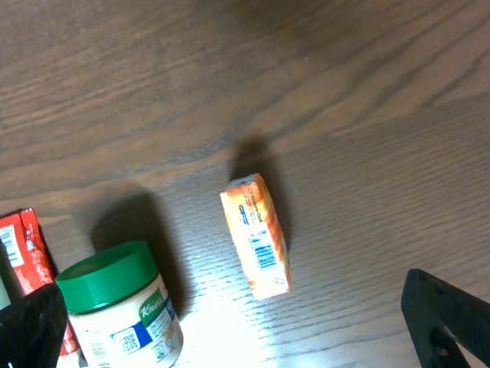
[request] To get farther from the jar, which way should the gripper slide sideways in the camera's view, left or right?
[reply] right
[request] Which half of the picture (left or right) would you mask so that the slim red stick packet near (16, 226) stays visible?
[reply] right
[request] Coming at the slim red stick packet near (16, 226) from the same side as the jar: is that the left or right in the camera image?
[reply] right
